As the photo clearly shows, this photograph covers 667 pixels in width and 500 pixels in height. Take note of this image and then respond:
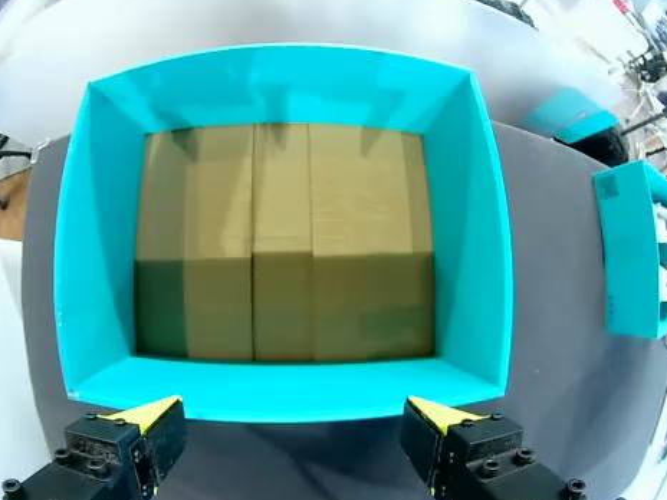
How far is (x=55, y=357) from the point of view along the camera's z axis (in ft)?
0.897

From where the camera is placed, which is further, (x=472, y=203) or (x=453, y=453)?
(x=472, y=203)

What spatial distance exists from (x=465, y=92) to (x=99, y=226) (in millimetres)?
380

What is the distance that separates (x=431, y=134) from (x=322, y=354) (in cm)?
29.1

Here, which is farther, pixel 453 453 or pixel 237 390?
pixel 237 390

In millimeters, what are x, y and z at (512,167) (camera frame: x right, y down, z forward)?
(274, -132, 395)

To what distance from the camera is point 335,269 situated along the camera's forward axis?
0.335 metres

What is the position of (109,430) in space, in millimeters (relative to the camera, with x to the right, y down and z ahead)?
(-57, 46, 52)

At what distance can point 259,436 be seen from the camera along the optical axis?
305 mm

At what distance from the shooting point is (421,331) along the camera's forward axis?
0.339m

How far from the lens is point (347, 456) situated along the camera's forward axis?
31.6 cm

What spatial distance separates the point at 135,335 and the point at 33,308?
0.206 m

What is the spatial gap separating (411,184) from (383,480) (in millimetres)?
386

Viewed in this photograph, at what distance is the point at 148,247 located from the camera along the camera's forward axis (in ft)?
1.015

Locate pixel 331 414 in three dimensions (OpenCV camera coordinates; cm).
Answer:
(0.1, 11.2, 18.7)

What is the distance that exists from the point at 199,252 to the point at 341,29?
0.799m

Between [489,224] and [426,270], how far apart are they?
0.394 ft

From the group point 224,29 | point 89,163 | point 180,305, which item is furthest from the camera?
point 224,29

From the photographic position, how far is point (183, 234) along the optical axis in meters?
0.317

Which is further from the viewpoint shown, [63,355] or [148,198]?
[148,198]

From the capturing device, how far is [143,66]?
0.671ft

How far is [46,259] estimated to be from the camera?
0.289m

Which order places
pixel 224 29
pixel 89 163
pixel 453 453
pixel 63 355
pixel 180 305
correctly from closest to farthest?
pixel 453 453
pixel 63 355
pixel 89 163
pixel 180 305
pixel 224 29
